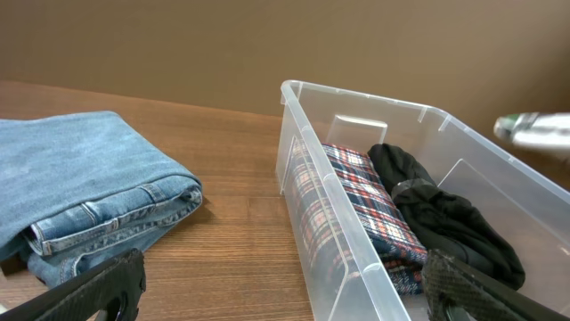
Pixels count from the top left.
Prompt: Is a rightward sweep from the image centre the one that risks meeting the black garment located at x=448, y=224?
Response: Yes.

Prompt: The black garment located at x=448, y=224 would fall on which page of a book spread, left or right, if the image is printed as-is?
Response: Right.

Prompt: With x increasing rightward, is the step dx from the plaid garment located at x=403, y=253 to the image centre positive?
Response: No.

